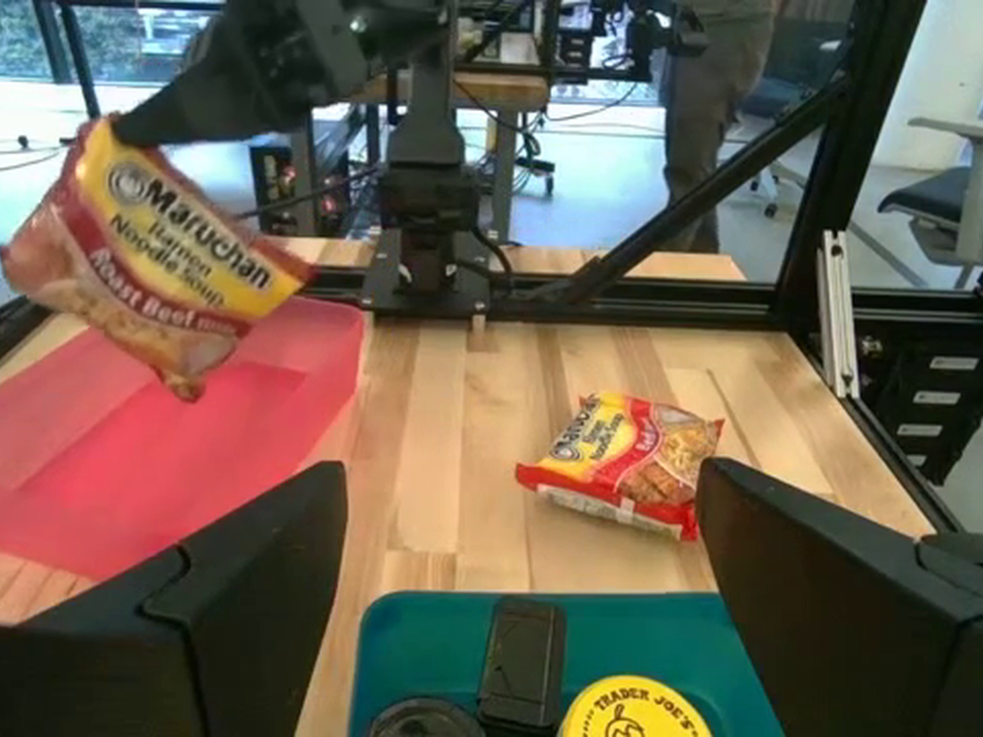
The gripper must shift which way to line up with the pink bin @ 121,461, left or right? left
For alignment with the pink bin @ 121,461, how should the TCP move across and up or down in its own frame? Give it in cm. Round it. left by 26 cm, then down by 16 cm
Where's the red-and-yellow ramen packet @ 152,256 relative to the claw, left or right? left
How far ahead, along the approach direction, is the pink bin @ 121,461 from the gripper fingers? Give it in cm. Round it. approximately 32 cm
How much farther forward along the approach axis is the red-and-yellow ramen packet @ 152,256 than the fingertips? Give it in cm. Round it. approximately 23 cm
